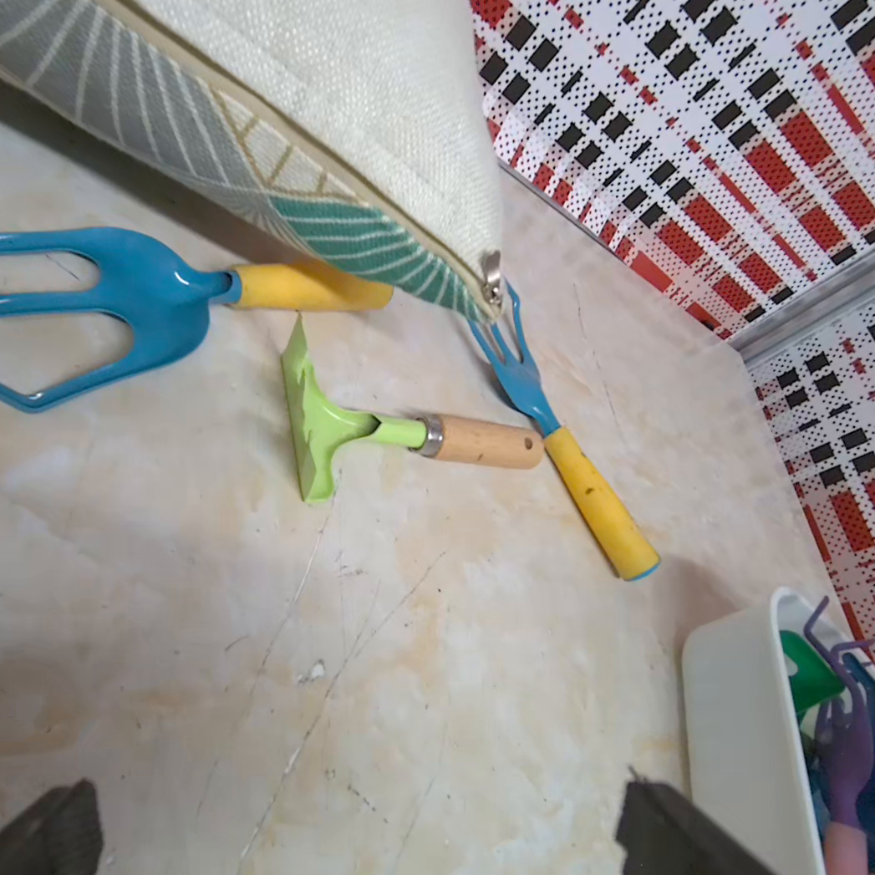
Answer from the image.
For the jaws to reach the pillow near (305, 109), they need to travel 2 centimeters to the left, 11 centimeters up and 15 centimeters forward.
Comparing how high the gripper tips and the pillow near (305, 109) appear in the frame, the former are lower.
